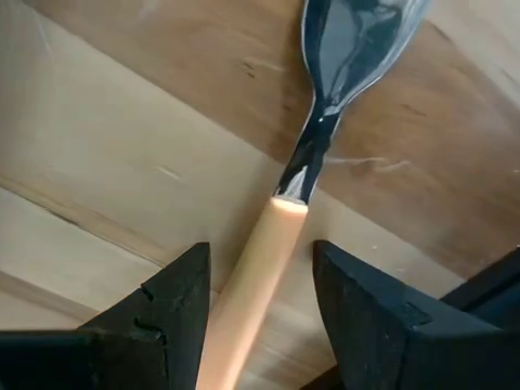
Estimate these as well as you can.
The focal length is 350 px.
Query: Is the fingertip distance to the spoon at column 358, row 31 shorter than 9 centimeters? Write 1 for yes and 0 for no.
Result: 1
